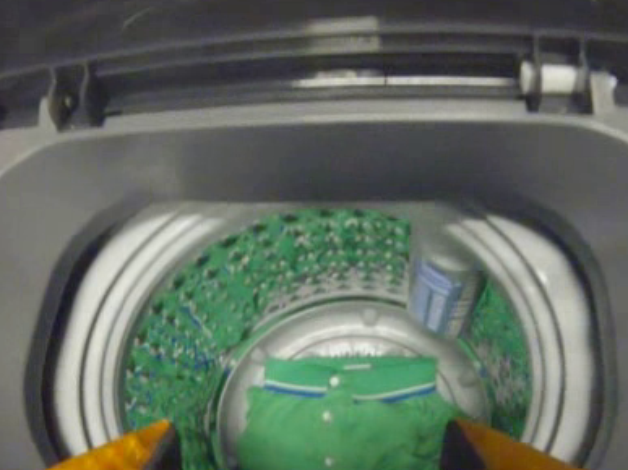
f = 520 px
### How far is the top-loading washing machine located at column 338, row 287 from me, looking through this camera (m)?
Approximately 0.266 meters

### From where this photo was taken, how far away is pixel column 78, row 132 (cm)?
Approximately 22.9 centimeters

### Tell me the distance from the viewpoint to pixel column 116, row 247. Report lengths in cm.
Approximately 27.9 centimeters

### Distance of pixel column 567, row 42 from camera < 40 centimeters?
Yes

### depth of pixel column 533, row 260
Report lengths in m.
Approximately 0.238 meters

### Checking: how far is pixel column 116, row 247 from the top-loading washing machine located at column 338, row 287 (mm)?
Approximately 126 millimeters

